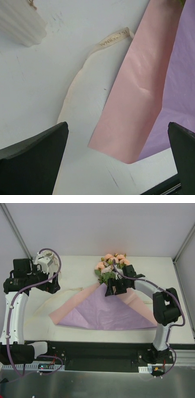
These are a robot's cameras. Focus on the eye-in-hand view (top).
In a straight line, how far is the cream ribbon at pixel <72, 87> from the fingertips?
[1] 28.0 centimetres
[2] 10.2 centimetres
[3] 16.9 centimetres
[1]
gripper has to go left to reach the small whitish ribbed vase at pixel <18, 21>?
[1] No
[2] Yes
[2]
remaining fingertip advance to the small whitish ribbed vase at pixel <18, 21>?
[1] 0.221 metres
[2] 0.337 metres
[1]
